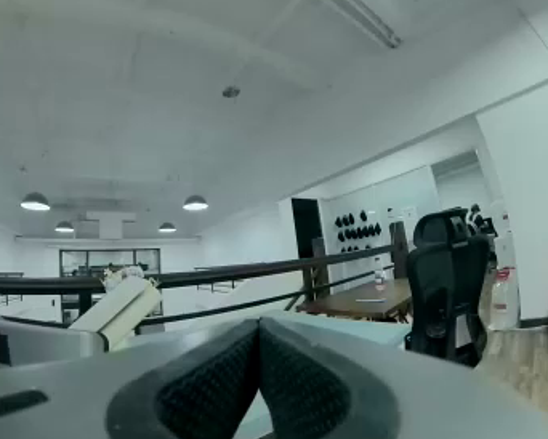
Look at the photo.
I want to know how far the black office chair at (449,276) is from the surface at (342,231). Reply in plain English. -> ~4.44 m
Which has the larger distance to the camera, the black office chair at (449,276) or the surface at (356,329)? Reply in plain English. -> The black office chair at (449,276) is more distant.
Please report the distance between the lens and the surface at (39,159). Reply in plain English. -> Looks like 3.34 m.
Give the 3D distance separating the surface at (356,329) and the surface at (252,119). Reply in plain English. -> Close to 3.91 m.
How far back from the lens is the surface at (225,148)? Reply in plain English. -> 4.77 m from the camera.
